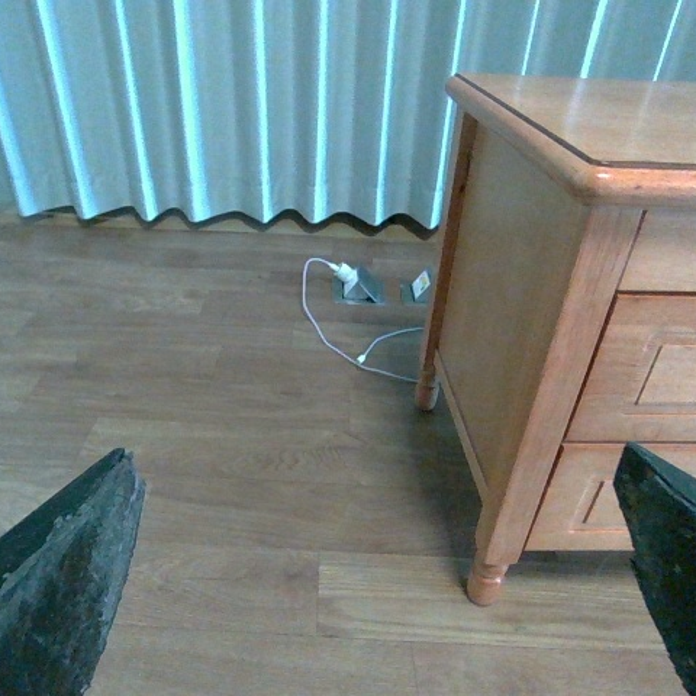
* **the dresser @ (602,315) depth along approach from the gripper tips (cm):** 31
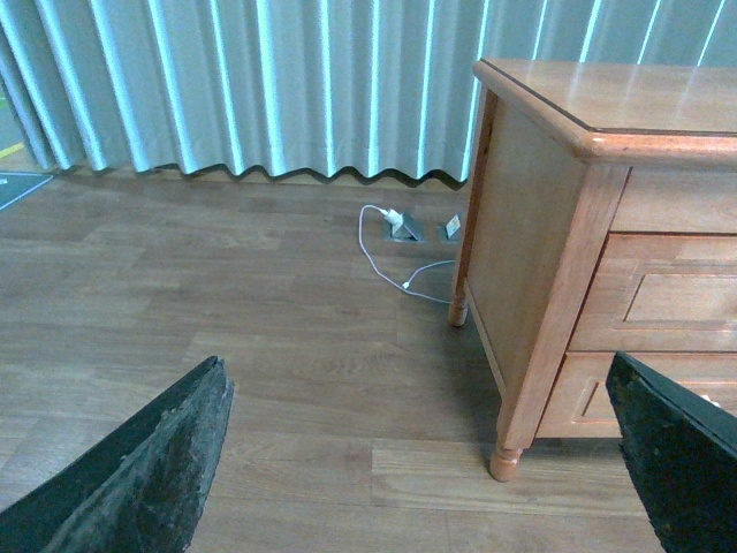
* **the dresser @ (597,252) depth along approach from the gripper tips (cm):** 31
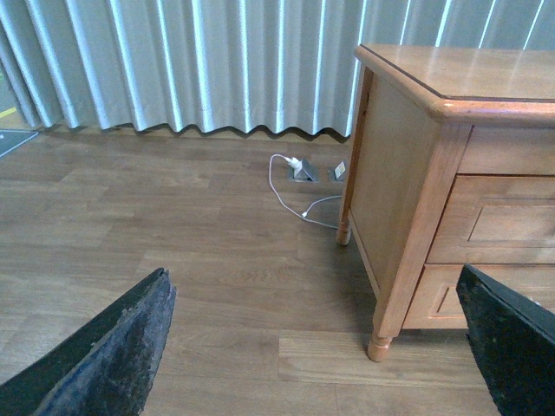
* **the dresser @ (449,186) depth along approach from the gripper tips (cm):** 31
